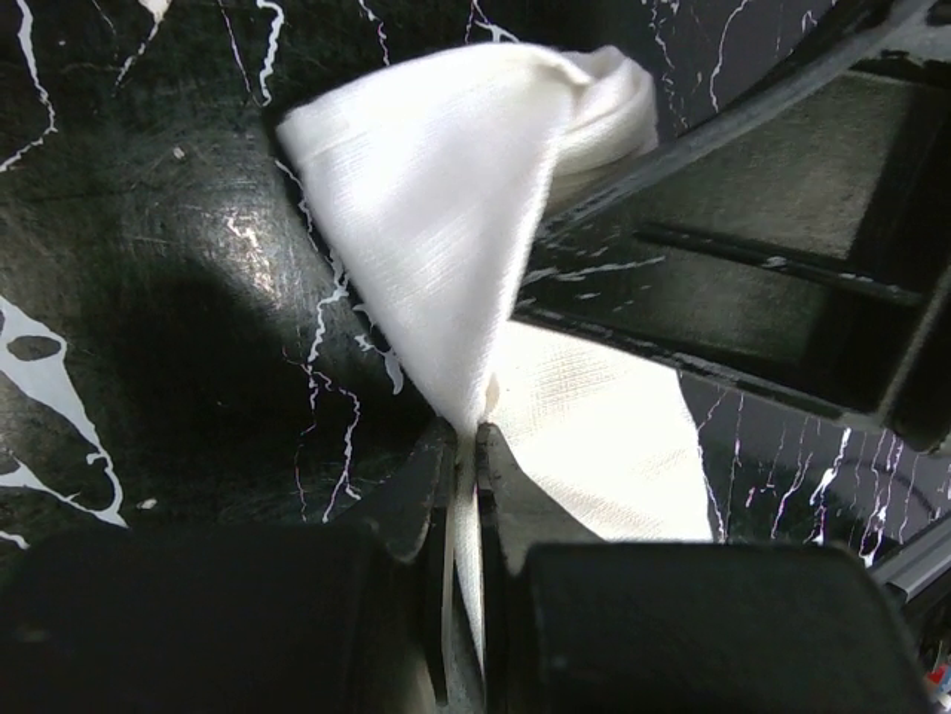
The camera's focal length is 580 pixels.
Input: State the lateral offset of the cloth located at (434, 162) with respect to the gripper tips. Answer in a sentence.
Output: The left/right gap between the gripper fingers and the cloth measures 0.7 centimetres left.
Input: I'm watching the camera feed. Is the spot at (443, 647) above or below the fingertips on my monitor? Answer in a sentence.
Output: The spot at (443, 647) appears below the fingertips in the picture.
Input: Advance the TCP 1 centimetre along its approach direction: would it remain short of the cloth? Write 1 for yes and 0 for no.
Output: 1
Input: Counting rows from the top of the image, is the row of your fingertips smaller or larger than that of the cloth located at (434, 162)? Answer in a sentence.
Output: The row number is larger for the fingertips.
